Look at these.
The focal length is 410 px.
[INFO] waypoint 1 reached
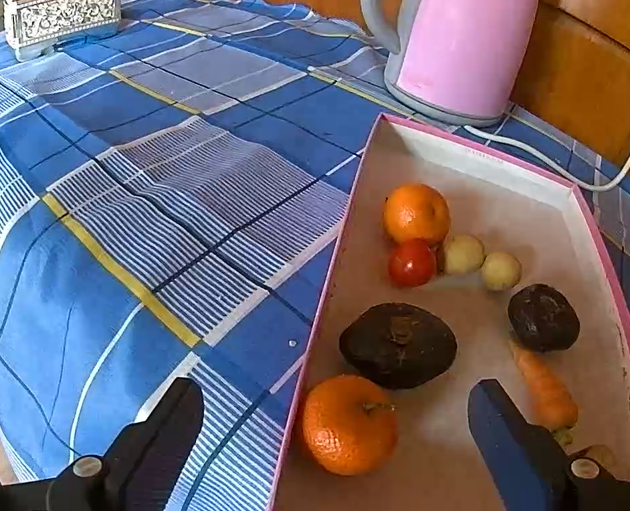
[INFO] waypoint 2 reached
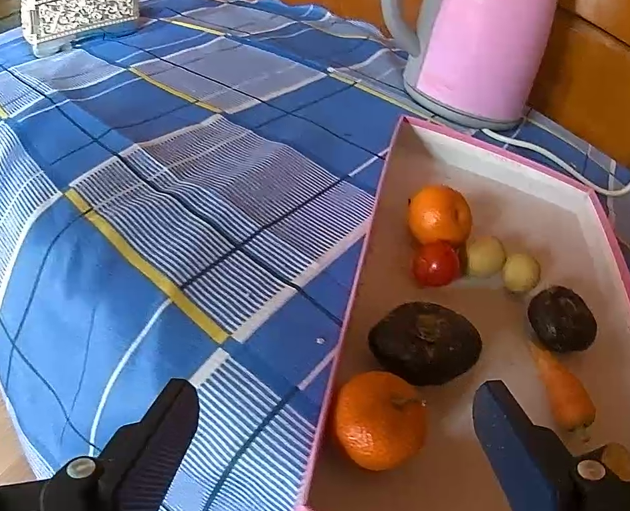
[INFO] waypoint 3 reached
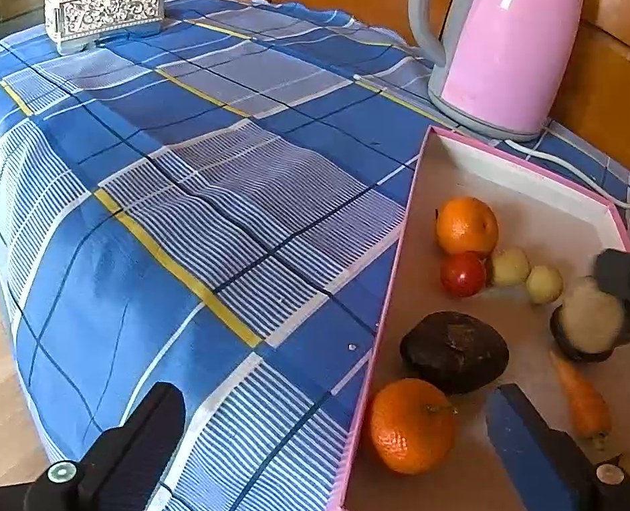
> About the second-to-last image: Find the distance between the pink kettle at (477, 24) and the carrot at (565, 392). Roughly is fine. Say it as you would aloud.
thirty-three centimetres
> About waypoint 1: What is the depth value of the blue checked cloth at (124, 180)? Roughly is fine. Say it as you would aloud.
twenty-six centimetres
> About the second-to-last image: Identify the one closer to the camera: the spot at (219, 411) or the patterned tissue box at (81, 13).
the spot at (219, 411)
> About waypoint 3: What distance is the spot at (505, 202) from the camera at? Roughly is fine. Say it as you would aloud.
thirty-one centimetres
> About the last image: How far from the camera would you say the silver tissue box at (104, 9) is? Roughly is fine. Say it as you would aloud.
forty-three centimetres
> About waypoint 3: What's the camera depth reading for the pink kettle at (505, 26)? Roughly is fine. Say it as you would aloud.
thirty-two centimetres
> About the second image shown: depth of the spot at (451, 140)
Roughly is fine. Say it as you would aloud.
thirty-two centimetres
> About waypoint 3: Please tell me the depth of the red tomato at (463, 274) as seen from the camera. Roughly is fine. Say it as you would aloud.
twenty-two centimetres
